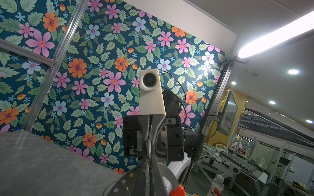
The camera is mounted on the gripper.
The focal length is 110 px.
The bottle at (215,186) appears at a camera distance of 72.1 cm.
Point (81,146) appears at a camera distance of 70.1 cm.
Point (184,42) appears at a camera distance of 72.2 cm.
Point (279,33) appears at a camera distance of 44.4 cm.
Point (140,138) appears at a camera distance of 18.4 cm.
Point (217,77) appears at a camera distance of 73.4 cm.
